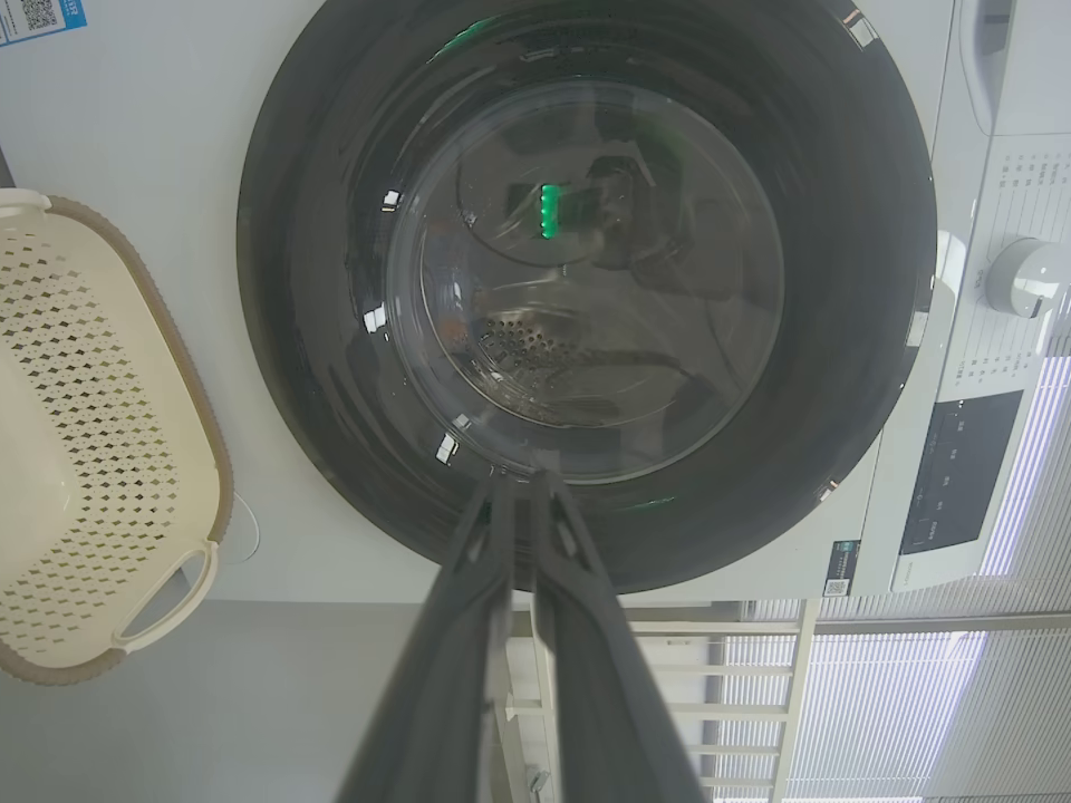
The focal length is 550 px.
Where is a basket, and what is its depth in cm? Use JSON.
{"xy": [28, 489], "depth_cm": 43.9}
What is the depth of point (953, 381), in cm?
45.8
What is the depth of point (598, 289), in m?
0.437
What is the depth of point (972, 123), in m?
0.375
